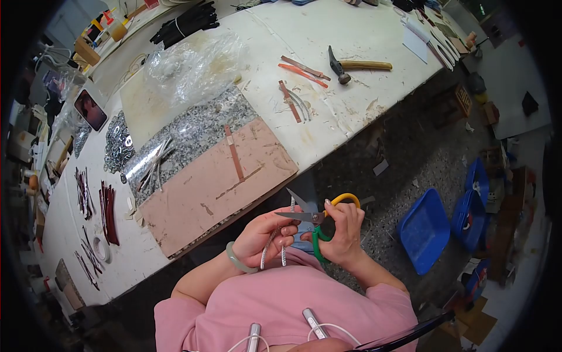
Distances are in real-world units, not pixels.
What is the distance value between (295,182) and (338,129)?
6.74 inches

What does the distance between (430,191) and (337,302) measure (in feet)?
4.692

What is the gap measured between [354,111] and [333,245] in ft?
1.114

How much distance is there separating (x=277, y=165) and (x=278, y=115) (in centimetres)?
12.8

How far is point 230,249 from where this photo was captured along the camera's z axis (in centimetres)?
27.3

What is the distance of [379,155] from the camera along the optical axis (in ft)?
3.862

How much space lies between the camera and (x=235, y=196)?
1.203ft

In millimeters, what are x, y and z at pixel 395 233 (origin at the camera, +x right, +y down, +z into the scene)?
(889, 450, 1155)

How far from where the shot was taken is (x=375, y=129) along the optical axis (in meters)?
0.999

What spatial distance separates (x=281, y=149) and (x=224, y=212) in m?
0.179

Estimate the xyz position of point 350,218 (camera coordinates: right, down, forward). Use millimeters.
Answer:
(122, 76, 299)

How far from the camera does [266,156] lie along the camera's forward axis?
0.378 meters

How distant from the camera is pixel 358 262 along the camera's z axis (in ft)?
0.973

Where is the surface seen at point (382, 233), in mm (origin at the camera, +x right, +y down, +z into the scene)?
(739, 427, 1136)

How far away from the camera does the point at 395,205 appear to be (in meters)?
1.167

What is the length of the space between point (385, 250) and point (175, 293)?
1.372 m

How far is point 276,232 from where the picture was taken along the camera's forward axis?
0.299m

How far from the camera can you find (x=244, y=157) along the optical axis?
14.70 inches
